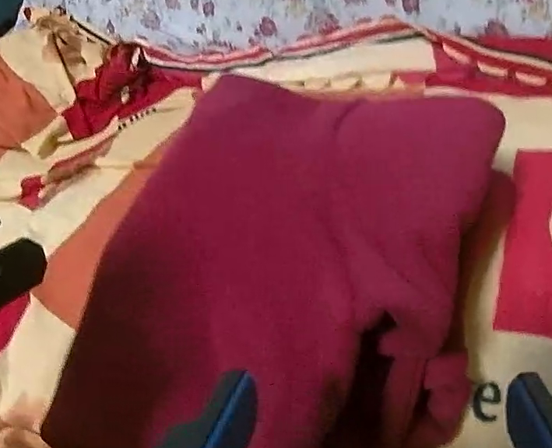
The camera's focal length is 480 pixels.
Input: Could you estimate how far point [546, 187] is from the camera? No need to be exact. Say it as you would aloud.
Output: Twenty-six centimetres
Input: Say whether point [163, 110] is located less than 20 centimetres from the camera that shot this.
Output: Nope
Input: depth of point [204, 137]
No need to be exact. Say it as you would aloud.
Output: Twenty-seven centimetres
Input: More than 30 centimetres between the camera and point [434, 446]?
Output: Nope
Input: In this picture, how far from the camera is point [137, 161]? No need to be exact. Say it as you would aloud.
Output: Forty-four centimetres
Input: What's the z-distance of point [264, 265] from the camera? No need to be exact. Say it as you would aloud.
Output: Twenty centimetres
